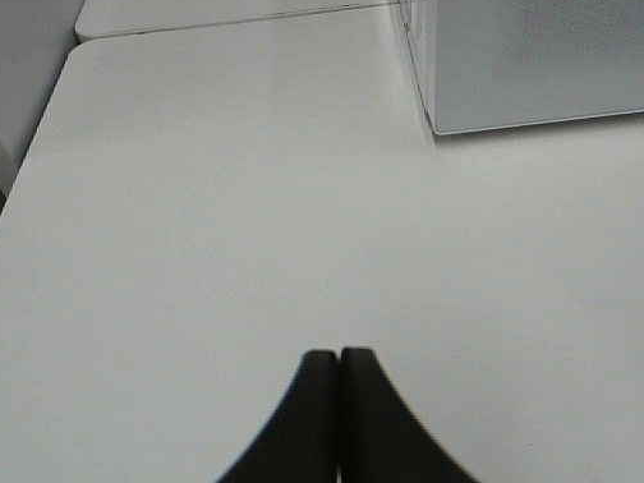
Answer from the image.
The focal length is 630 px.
Report the depth value at the surface at (410, 368). Reply in plain English.
It's roughly 40.0cm from the lens.
From where this photo was taken, how far away is the surface at (178, 198)? Reply in plain English.
Roughly 52.9cm.
If I'm looking through this camera, how far away is the surface at (415, 35)? Reply in plain English.
Around 56.1cm.
Estimate, in the real 3D scene, the distance from the surface at (566, 26) to the surface at (102, 394). Reply in plain English.
It comes to 40.8cm.
